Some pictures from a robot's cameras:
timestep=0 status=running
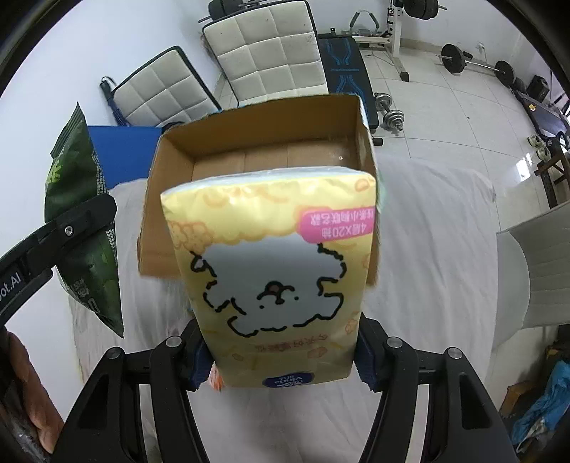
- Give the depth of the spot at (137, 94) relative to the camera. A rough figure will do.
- 55 cm.
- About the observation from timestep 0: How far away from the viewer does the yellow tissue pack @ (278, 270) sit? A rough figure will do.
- 7 cm.
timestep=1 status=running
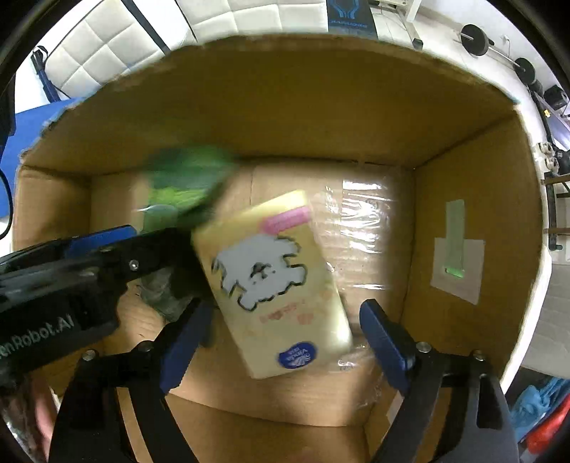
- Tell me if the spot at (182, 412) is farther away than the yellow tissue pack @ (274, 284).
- Yes.
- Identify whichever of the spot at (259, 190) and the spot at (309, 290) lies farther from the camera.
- The spot at (259, 190).
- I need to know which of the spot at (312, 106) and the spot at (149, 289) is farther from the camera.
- The spot at (149, 289).
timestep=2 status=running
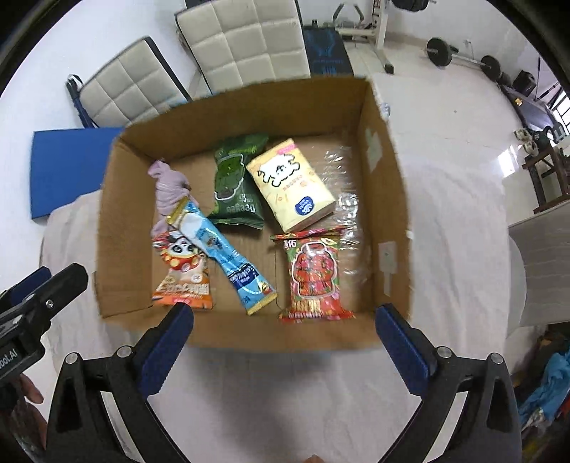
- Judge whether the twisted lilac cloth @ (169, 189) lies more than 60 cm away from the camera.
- No.
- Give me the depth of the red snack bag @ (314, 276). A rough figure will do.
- 21 cm.
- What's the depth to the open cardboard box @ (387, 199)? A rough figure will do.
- 18 cm.
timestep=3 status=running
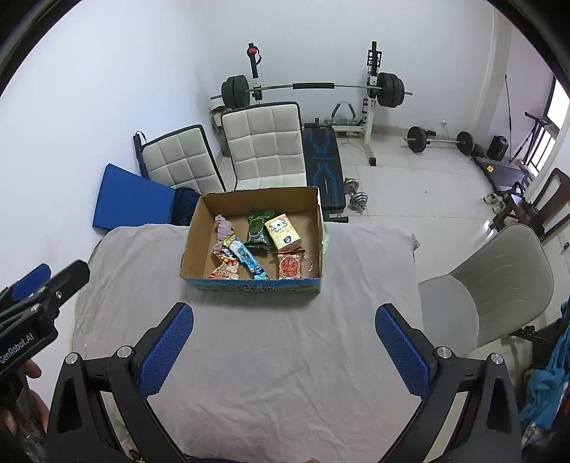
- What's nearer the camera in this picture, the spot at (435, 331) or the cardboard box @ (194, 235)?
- The cardboard box @ (194, 235).
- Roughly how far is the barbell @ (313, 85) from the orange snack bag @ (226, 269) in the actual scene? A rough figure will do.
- 155 cm.
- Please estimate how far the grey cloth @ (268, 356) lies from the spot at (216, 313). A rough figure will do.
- 16 cm.
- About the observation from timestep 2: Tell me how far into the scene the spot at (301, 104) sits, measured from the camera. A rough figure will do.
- 22 cm.
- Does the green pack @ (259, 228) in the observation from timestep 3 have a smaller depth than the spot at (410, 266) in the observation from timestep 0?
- No.
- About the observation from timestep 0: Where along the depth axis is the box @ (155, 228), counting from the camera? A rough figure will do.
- 30 cm.
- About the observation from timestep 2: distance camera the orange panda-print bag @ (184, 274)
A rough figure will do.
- 24 cm.
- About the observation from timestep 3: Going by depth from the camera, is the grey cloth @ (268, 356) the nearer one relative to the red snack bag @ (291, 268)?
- Yes.
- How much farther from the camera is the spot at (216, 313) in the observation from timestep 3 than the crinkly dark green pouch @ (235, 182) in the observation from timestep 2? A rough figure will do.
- 27 cm.
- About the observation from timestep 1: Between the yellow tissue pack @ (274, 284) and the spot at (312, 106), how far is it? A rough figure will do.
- 9 cm.
